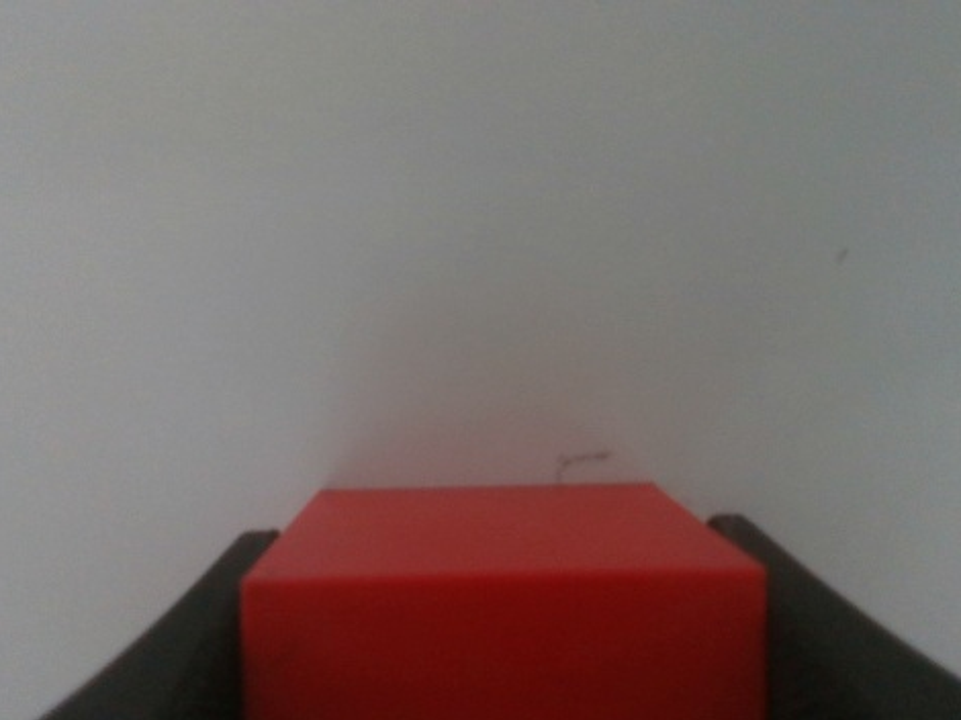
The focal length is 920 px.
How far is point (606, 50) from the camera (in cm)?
14.8
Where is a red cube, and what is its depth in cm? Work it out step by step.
Location: (536, 610)
Endpoints: (242, 610), (763, 610)
Size in the image = 763 - 242 = 521 px
Actual size ≈ 5.4 cm
Distance from the camera = focal length · actual size / size in the image = 920 · 5.4 / 521 = 9.5 cm
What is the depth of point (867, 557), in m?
0.151
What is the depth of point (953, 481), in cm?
15.1
